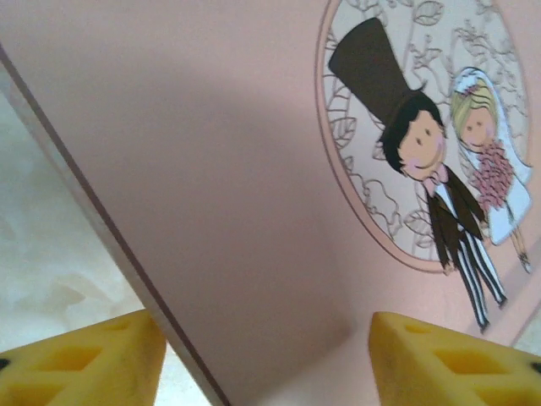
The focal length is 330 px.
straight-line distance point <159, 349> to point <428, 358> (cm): 7
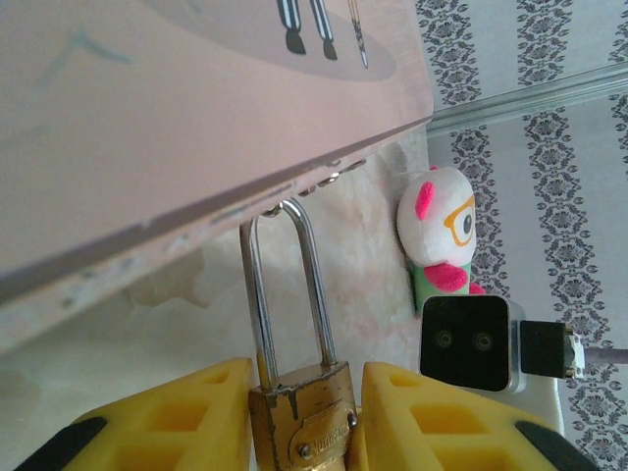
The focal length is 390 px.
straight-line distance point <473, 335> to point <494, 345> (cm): 1
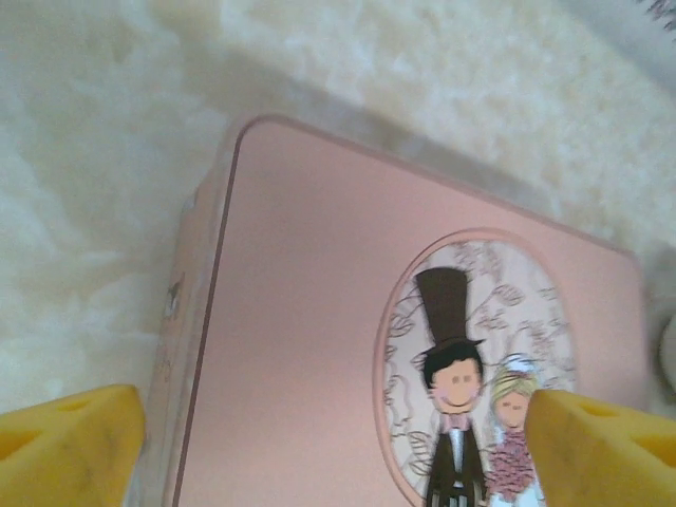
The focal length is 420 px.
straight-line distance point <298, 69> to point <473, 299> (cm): 17
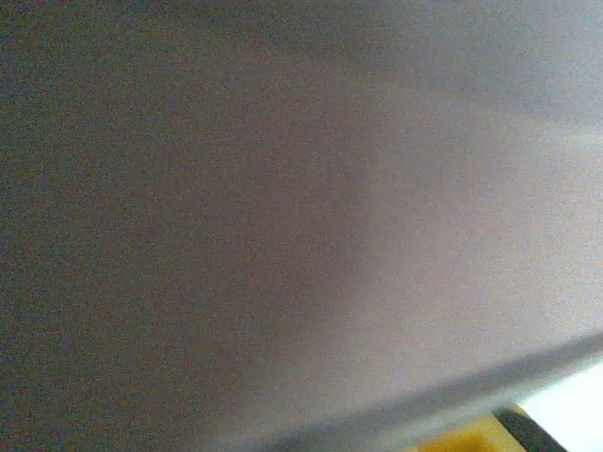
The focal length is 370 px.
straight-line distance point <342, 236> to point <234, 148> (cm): 5
